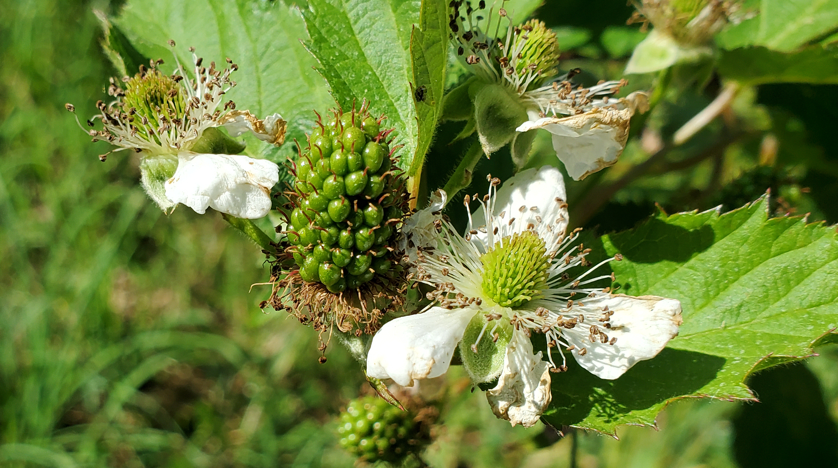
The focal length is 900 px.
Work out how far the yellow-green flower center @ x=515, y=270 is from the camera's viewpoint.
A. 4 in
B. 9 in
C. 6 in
A
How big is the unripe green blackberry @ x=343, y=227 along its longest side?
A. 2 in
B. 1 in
B
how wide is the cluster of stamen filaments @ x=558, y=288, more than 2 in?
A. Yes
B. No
B
